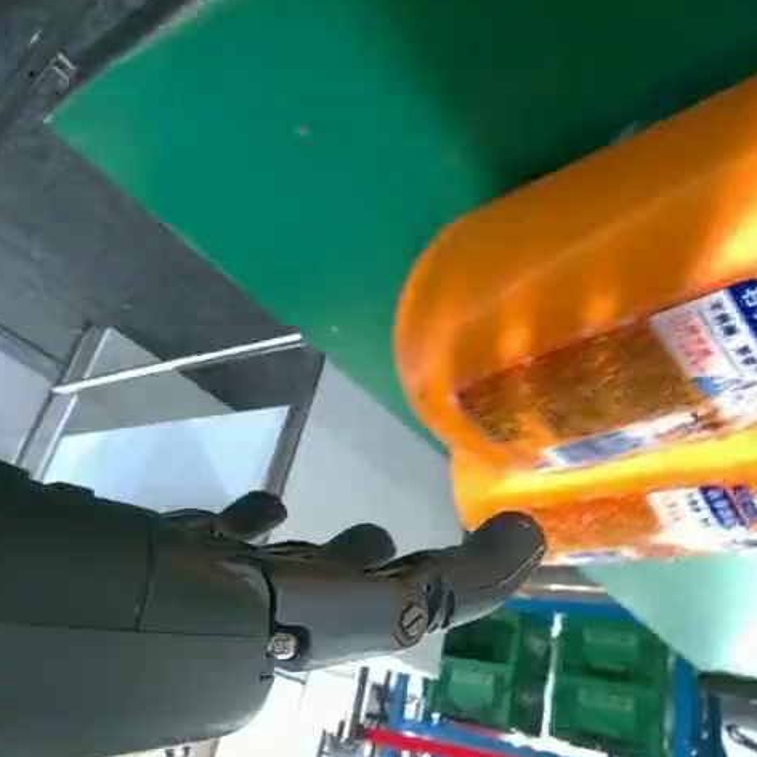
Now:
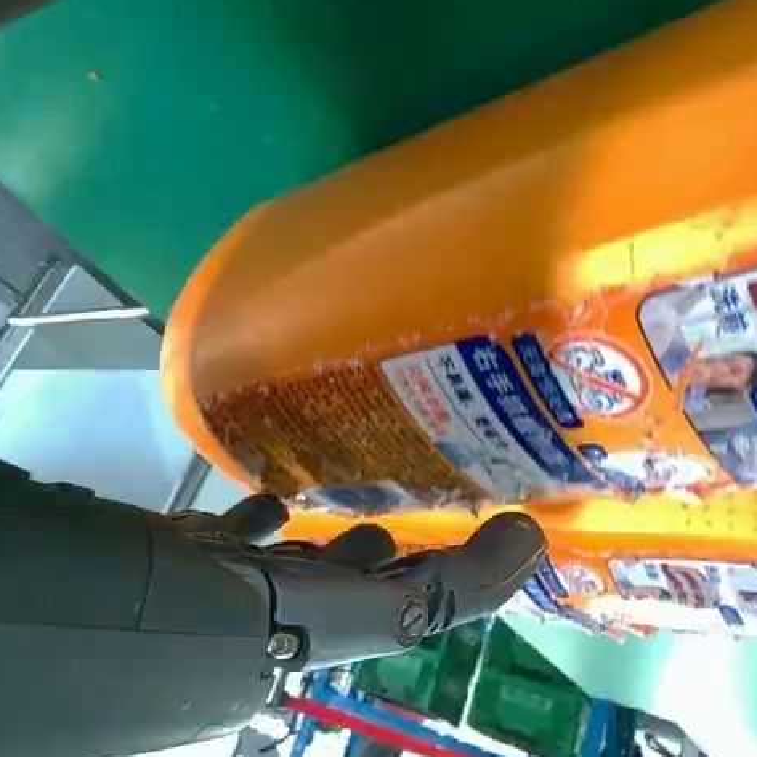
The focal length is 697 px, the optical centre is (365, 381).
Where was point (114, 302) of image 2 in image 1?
[151, 358]
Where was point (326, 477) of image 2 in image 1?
[572, 432]
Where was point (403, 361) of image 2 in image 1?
[674, 312]
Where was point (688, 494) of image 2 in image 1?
out of view
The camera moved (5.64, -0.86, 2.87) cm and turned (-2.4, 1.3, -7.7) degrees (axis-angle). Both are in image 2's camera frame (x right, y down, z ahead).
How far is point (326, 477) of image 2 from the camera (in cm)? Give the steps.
Same point in image 1: (572, 432)
Lens distortion: small
Without the rotation = (572, 432) rotated by (2.4, -1.3, 7.7) degrees = (548, 429)
Shift in x = 548 - 326 = 222 px
Pixels from centre = 548 - 365 = 183 px
Depth = (focal length * move right - pixels from centre * move ahead) / shift = (697 * 5.64 - 183 * 2.87) / 222 = (3931.08 - 525.21) / 222 = 3405.87 / 222 = 15.3 cm
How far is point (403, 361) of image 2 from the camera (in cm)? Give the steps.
Same point in image 1: (674, 312)
Lens distortion: small
Without the rotation = (674, 312) rotated by (2.4, -1.3, 7.7) degrees = (665, 324)
Shift in x = 665 - 403 = 262 px
Pixels from centre = 665 - 365 = 300 px
Depth = (focal length * move right - pixels from centre * move ahead) / shift = (697 * 5.64 - 300 * 2.87) / 262 = (3931.08 - 861) / 262 = 3070.08 / 262 = 11.7 cm
